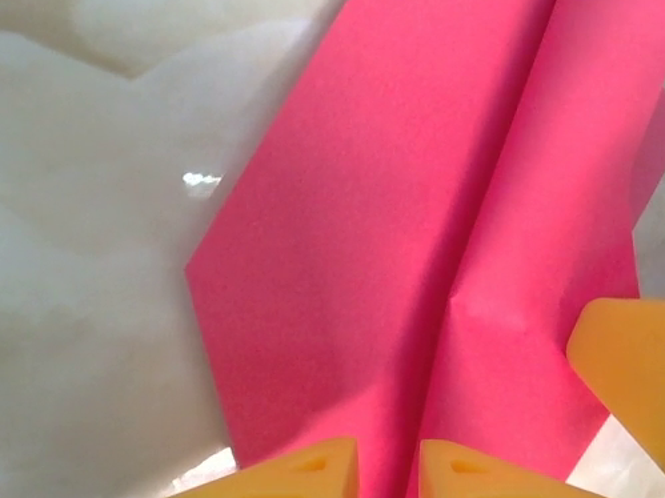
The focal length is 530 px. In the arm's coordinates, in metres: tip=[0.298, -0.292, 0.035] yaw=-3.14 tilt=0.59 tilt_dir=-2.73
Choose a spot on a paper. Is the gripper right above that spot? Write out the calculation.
Paper: at (368, 215)
Going straight down, the gripper lands at: (343, 419)
Error right in the image ≈ 0.007 m
Error up in the image ≈ 0.042 m
Image right, in the arm's axes = (cos(yaw), sin(yaw)) = (cos(-3.14), sin(-3.14)) = (-1.000, -0.002)
Image up, in the arm's axes = (-sin(yaw), cos(yaw)) = (0.002, -1.000)
Move = error right × image right + error up × image up = 0.007 × (-1.000, -0.002) + 0.042 × (0.002, -1.000) = (-0.007, -0.042) m
Goal = tip + move = (0.298, -0.292) + (-0.007, -0.042) = (0.291, -0.334) m
Length of the move = √((-0.007)² + (-0.042)²) = 0.043 m
Lined up (within 0.02 m)? 0.043 ≥ 0.02, so no
